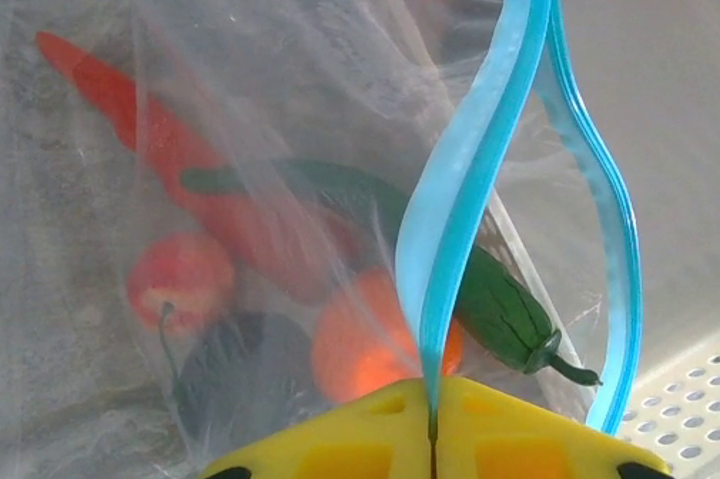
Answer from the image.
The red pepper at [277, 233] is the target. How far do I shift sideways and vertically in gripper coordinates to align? 7.1 centimeters to the left and 5.7 centimeters down
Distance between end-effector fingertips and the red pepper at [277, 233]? 18.5 centimeters
